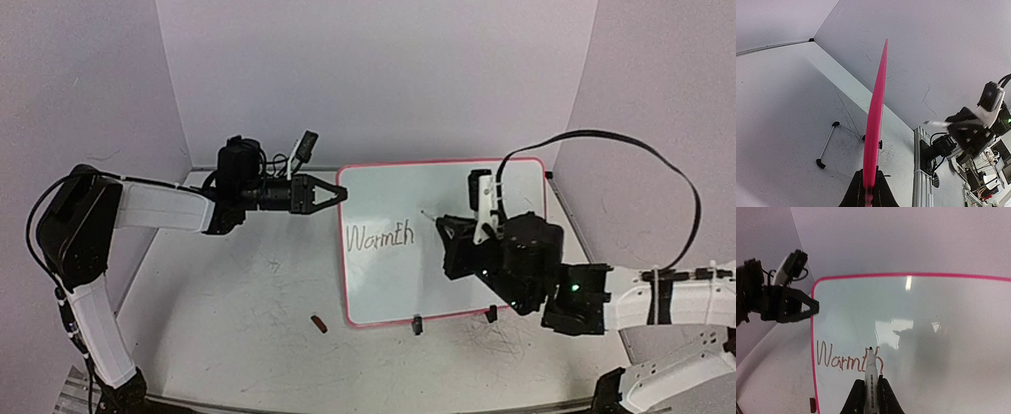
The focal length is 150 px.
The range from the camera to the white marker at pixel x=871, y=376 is 10cm.
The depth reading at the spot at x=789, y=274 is 26cm.
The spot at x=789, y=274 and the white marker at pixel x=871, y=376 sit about 25cm from each other.
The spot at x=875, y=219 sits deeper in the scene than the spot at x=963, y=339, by 35cm.
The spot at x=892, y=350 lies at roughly 21cm from the camera.
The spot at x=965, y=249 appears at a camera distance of 45cm.
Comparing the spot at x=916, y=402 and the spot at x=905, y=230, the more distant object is the spot at x=905, y=230.
